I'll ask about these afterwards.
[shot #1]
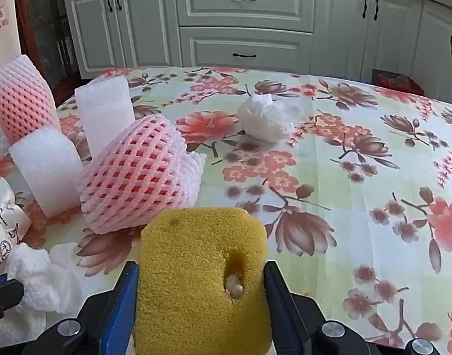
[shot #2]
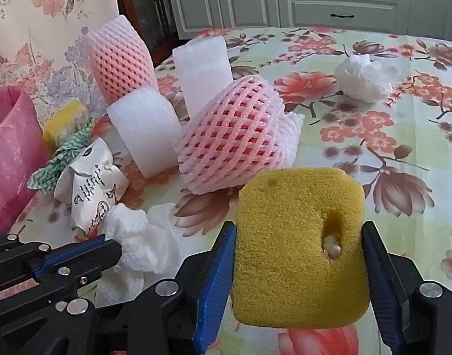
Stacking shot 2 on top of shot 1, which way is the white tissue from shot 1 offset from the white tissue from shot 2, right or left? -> Left
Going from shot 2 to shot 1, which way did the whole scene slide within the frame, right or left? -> Left
